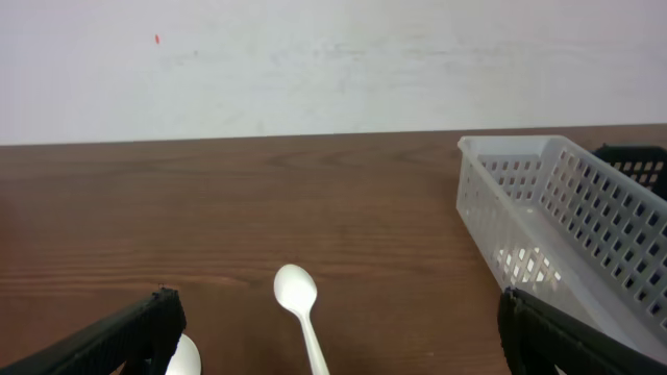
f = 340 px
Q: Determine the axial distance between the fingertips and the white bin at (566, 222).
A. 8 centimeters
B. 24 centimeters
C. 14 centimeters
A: B
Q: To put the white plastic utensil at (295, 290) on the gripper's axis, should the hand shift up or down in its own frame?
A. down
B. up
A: A
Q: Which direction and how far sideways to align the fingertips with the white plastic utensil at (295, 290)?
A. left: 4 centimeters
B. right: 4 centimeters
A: A
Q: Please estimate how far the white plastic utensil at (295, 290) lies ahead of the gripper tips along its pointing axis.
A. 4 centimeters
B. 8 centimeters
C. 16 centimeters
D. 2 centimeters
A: C
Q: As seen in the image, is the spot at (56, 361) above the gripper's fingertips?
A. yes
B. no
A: B
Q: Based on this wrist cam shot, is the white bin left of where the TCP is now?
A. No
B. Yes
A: A
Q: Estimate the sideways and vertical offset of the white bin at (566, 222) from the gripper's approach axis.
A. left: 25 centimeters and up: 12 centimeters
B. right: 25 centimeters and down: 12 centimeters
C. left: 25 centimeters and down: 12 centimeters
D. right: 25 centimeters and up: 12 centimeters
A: B
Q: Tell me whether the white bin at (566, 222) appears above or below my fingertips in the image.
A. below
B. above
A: B
